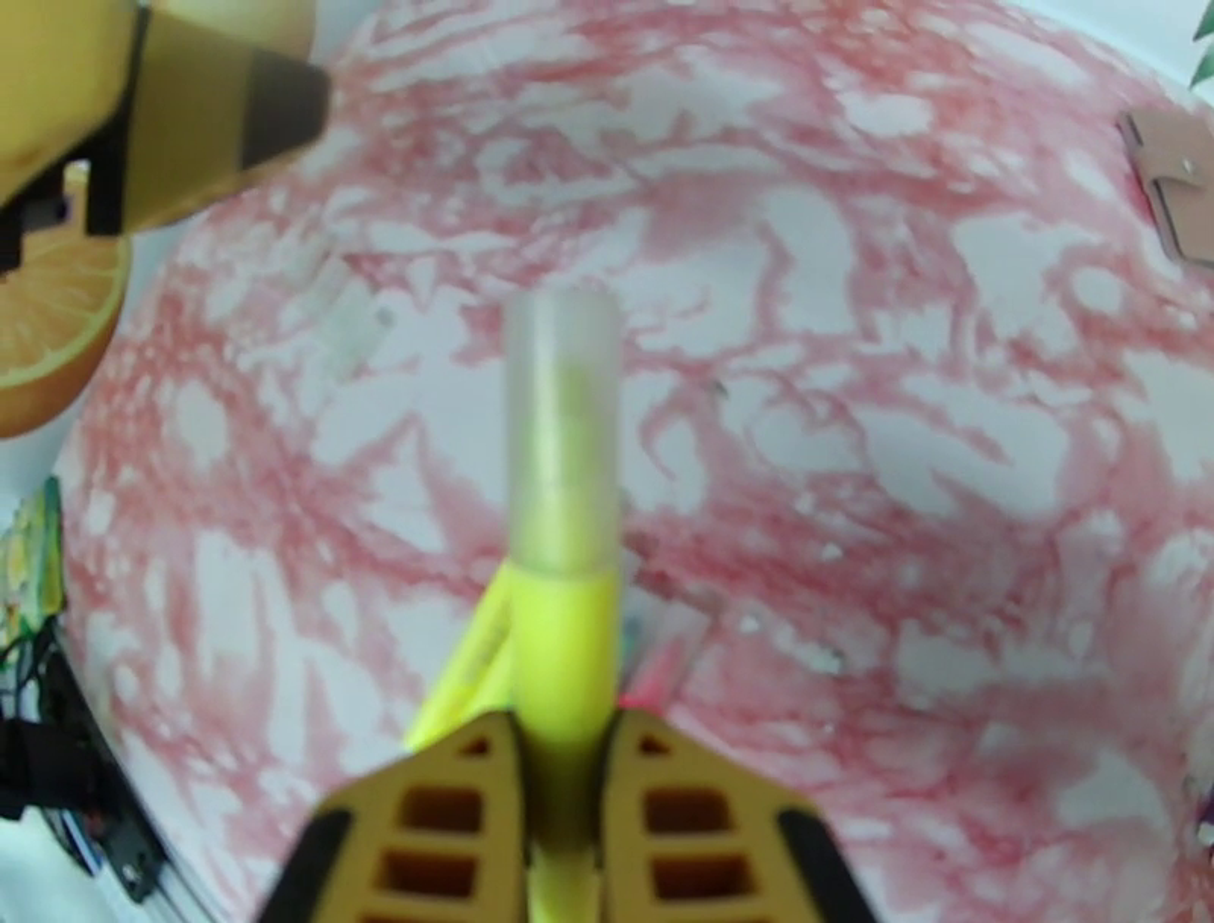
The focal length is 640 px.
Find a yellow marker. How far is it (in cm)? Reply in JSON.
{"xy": [562, 334], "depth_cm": 7.2}
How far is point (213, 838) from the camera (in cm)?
23.5
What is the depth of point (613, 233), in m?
0.28
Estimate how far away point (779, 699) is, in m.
0.19
